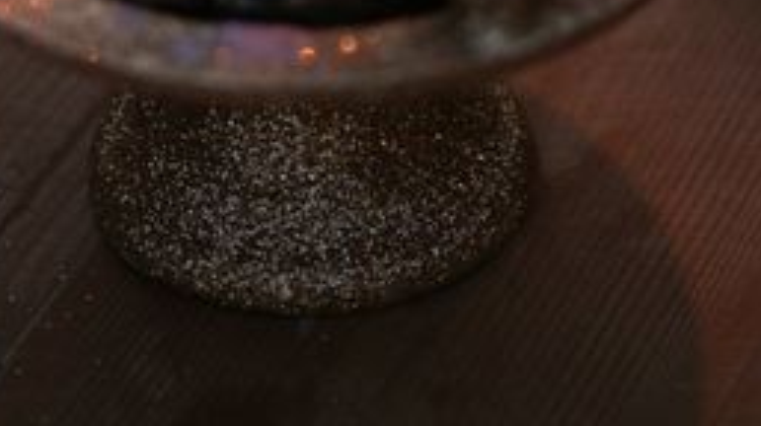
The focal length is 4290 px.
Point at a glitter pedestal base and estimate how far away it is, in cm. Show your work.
Pixel: (309, 196)
Edges: (96, 202), (525, 187)
Span in pixels = √((525 − 96)² + (202 − 187)²) = 429 px
Physical span ≈ 8.8 cm
Distance = focal length × physical span / span in pixels = 4290 × 8.8 / 429 = 88.0 cm
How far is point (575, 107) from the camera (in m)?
0.93
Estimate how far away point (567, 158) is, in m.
0.91
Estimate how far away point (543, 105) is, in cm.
92.6
